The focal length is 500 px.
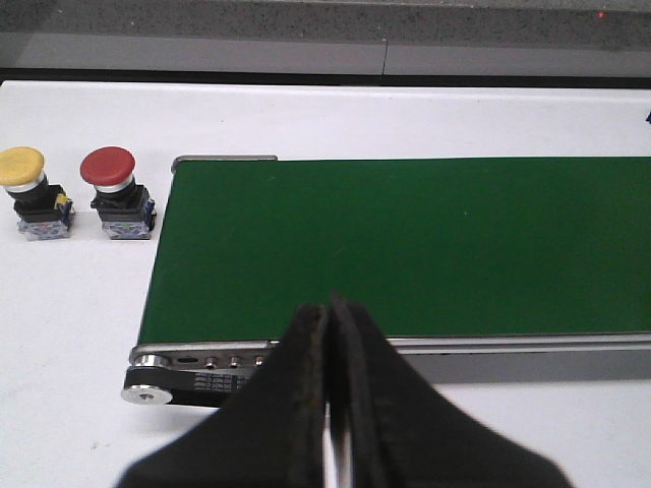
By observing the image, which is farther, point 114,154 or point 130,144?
point 130,144

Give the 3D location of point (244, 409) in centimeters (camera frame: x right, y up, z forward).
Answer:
(-1.2, -2.7, 7.1)

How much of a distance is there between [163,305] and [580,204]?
0.294 metres

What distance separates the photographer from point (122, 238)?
1.365 feet

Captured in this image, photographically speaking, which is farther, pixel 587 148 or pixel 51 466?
pixel 587 148

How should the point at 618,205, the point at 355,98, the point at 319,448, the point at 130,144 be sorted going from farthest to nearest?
the point at 355,98, the point at 130,144, the point at 618,205, the point at 319,448

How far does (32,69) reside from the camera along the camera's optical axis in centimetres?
54.8

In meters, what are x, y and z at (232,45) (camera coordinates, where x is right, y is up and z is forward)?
(-0.098, 0.183, 0.521)

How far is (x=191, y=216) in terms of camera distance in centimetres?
34.8

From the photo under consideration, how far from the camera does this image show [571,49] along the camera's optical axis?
0.531 metres

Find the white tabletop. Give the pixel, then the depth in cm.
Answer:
(61,325), 36.7 cm

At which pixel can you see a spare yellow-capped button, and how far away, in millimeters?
(32,190), 374 millimeters

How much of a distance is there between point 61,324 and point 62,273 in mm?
46

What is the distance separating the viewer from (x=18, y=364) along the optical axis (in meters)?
0.347

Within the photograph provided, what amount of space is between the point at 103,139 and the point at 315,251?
0.284 metres

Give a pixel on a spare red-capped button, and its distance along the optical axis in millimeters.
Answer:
(115, 190), 370 millimeters

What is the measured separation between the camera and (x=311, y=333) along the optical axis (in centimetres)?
9.5

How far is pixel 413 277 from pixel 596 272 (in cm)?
11.9

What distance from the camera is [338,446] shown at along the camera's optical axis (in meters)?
0.099

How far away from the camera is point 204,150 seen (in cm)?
48.6
